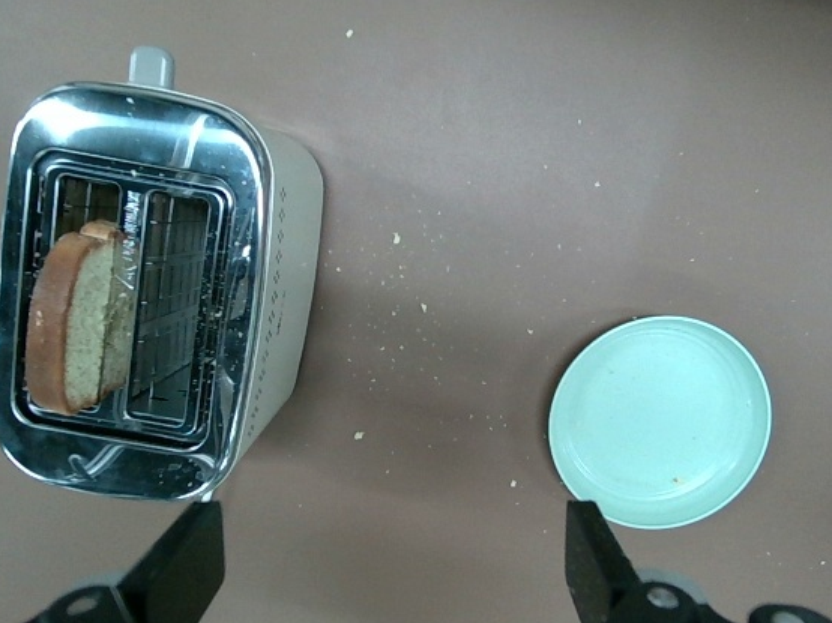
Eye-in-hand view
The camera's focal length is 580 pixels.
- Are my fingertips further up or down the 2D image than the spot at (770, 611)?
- The fingertips are further up in the 2D image.
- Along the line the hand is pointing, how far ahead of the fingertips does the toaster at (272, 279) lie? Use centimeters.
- I'd say 20.5 centimeters.
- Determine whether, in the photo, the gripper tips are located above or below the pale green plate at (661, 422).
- In the photo, the gripper tips are below the pale green plate at (661, 422).
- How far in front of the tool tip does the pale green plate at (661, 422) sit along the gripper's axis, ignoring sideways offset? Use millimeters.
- 362 millimeters.
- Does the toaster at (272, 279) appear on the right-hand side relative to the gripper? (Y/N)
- N
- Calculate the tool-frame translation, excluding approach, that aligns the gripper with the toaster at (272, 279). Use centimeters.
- The alignment correction needed for the toaster at (272, 279) in the gripper's frame is 9.0 centimeters to the left and 5.3 centimeters up.
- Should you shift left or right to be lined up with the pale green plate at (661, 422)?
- I'd say right.
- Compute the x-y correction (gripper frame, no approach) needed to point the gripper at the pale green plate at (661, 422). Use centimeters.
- The gripper should go 21.9 centimeters to the right and 8.8 centimeters down.
